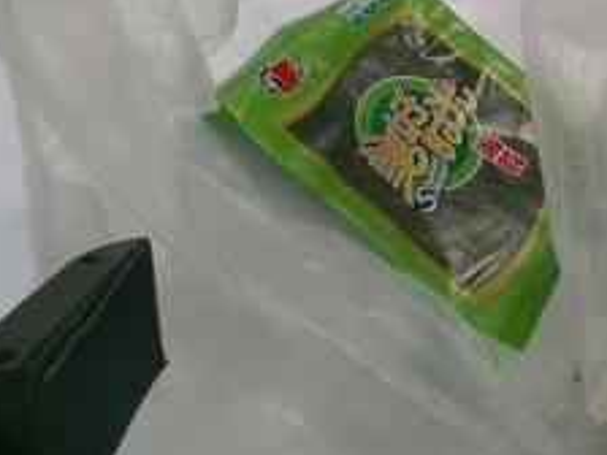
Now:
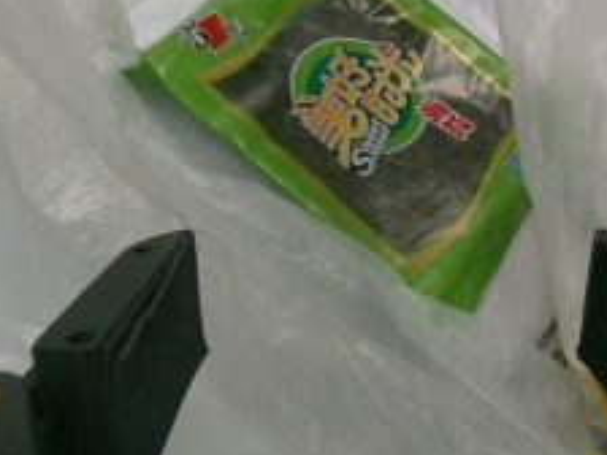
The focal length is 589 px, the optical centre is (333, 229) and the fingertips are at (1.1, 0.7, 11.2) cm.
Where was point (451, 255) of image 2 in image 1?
[511, 289]
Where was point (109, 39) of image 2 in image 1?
[197, 95]
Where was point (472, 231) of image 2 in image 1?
[530, 265]
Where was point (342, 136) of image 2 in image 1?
[406, 174]
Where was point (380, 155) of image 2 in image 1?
[442, 192]
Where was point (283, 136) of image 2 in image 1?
[352, 176]
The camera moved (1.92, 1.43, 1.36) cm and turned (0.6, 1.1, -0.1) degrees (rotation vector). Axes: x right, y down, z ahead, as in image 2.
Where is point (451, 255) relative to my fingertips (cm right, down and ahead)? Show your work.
Match in image 1: (511, 289)
Lens distortion: small
With the camera's turn undone = (511, 289) rotated by (-0.6, -1.1, 0.1) degrees = (499, 295)
Shift in x = 499 - 451 = 48 px
Pixels from centre = 499 - 333 = 166 px
Depth = (focal length · move right - pixels from centre · move ahead) / shift = (589 · 1.92 - 166 · 1.36) / 48 = (1130.88 - 225.76) / 48 = 905.12 / 48 = 18.9 cm
Right of the camera = (x - centre x) · depth / focal length = (451 - 333) · 18.9 / 589 = 3.8 cm
Down from the camera = (y - centre y) · depth / focal length = (255 - 229) · 18.9 / 589 = 0.8 cm
From the fingertips = (right, down, depth) - fingertips = (3.8, 0.8, 18.9) - (1.1, 0.7, 11.2) = (2.7, 0.1, 7.7) cm
Is that point where the fingertips would close? no
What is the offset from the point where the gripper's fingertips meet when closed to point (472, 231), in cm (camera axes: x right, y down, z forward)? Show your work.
Match in image 1: (530, 265)
Lens distortion: small
With the camera's turn undone = (530, 265) rotated by (-0.6, -1.1, 0.1) degrees = (518, 271)
Shift in x = 518 - 472 = 46 px
Pixels from centre = 518 - 333 = 185 px
Depth = (focal length · move right - pixels from centre · move ahead) / shift = (589 · 1.92 - 185 · 1.36) / 46 = (1130.88 - 251.6) / 46 = 879.28 / 46 = 19.1 cm
Right of the camera = (x - centre x) · depth / focal length = (472 - 333) · 19.1 / 589 = 4.5 cm
Down from the camera = (y - centre y) · depth / focal length = (231 - 229) · 19.1 / 589 = 0.1 cm
From the fingertips = (right, down, depth) - fingertips = (4.5, 0.1, 19.1) - (1.1, 0.7, 11.2) = (3.4, -0.6, 7.9) cm
Is that point where the fingertips would close? no
